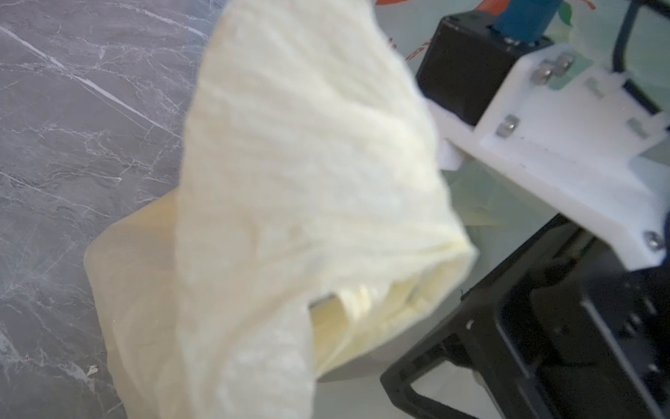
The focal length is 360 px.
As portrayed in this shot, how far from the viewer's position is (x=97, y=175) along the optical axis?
0.29 metres

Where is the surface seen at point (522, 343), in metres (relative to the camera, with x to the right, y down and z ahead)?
(0.053, 0.037, 0.121)

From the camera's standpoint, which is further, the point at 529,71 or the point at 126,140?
the point at 126,140

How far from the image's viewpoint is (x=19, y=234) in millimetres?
250

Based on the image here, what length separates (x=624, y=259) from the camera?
4.89 inches

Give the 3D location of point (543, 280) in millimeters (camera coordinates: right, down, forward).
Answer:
(61, 21, 126)

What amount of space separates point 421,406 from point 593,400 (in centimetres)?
6.7

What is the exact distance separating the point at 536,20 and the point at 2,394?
342 mm

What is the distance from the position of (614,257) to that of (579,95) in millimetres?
47

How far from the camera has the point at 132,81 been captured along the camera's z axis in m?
0.35

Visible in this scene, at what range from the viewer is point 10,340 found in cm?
21.7

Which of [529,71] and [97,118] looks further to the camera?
[97,118]

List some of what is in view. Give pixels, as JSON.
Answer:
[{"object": "bag", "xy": [307, 165]}]

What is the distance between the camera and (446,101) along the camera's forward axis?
0.474 feet

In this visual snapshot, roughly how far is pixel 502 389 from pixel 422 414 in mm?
56

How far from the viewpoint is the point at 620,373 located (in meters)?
0.11

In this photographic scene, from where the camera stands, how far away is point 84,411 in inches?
8.44

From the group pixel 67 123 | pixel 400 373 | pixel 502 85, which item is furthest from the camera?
pixel 67 123
